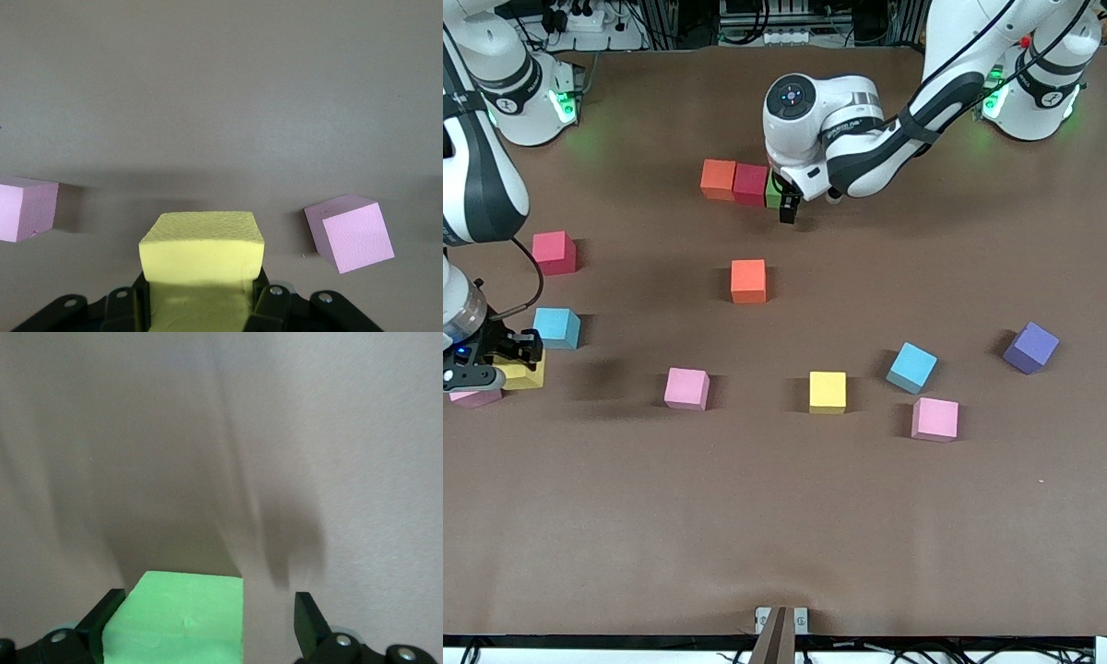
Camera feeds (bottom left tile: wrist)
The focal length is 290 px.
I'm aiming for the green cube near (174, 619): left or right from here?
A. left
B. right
A.
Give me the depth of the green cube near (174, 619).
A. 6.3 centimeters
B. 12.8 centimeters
B.
